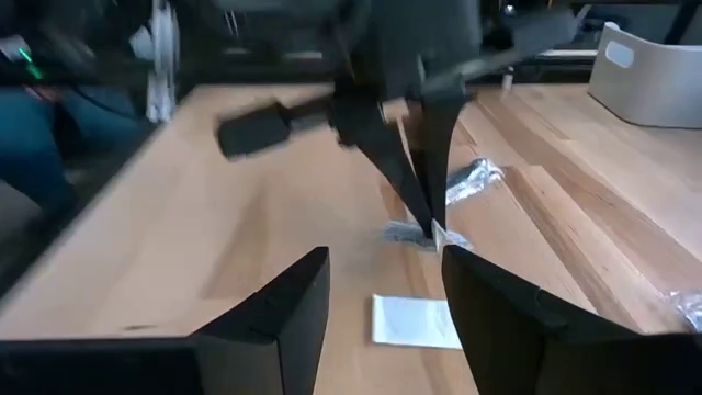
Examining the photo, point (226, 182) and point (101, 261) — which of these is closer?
point (101, 261)

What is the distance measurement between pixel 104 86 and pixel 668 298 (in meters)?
0.59

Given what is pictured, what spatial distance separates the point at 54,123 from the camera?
0.85 metres

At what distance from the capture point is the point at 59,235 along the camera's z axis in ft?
0.76

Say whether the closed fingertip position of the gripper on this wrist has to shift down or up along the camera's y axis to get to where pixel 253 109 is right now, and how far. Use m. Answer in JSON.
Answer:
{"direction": "up", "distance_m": 0.061}

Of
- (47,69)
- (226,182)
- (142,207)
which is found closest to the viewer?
(142,207)

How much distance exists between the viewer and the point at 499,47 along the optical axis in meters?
0.17

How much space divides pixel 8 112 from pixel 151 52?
632 millimetres

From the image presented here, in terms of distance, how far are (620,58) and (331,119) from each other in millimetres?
400

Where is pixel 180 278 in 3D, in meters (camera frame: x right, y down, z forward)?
(-0.102, 0.047, 0.205)

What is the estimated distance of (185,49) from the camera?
439 mm

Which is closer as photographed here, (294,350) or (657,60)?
(294,350)

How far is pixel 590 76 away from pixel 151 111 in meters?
0.57

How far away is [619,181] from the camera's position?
0.29 metres

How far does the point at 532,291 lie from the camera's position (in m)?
0.07

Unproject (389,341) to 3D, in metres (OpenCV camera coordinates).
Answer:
(0.016, 0.070, 0.173)

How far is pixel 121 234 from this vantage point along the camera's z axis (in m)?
0.23

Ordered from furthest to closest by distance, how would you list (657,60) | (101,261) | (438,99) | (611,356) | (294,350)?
1. (657,60)
2. (101,261)
3. (438,99)
4. (294,350)
5. (611,356)

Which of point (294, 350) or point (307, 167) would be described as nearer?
point (294, 350)

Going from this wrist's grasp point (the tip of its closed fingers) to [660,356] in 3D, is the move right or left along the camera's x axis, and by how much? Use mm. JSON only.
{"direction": "right", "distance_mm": 23}

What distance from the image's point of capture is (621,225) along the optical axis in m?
0.25

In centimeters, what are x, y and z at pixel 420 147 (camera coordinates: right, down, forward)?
(3.5, -2.7, 19.6)

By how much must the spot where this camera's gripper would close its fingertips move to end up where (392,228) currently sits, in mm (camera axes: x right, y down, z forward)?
(14, 3, 134)

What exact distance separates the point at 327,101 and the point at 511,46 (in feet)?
0.31

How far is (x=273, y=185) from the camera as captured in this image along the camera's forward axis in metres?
0.28

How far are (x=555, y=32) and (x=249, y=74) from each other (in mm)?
389

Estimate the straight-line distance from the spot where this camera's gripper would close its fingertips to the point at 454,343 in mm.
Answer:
91
